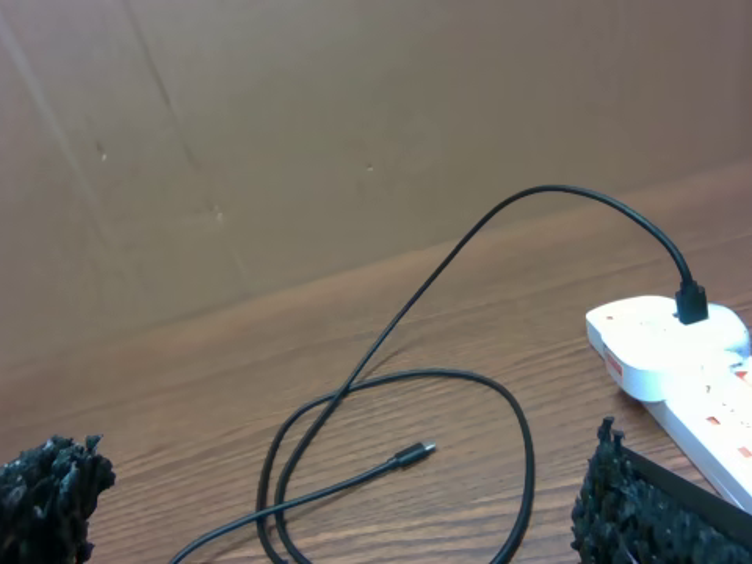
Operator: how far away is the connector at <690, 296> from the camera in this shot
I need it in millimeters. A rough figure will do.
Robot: 276 mm from the camera.
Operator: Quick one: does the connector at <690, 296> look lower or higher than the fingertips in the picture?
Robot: The connector at <690, 296> is higher in the picture.
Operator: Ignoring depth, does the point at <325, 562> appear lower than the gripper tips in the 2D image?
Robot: Yes.
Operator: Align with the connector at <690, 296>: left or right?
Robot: Right!
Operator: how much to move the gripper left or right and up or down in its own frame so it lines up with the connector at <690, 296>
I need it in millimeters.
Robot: You'd move 189 mm to the right and 52 mm down.
